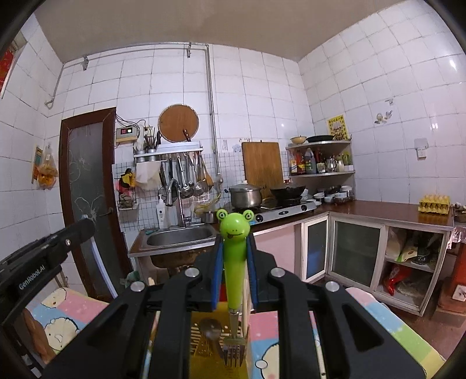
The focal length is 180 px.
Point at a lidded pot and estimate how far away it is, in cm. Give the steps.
Location: (244, 196)
Opposite edges: (224, 191), (262, 198)
Span in pixels = sqrt((262 - 224)^2 + (198 - 191)^2) = 39 px
Actual span: about 29.3 cm
Distance = focal length * actual span / span in pixels = 180 * 29.3 / 39 = 135.2 cm
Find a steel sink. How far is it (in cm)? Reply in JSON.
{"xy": [182, 236], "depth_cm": 116.0}
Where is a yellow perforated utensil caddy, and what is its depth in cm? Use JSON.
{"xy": [201, 338], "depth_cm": 21.7}
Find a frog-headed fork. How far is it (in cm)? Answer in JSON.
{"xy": [234, 262], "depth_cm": 11.4}
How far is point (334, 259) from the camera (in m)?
1.344
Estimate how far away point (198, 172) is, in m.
1.510
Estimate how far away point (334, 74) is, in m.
1.537
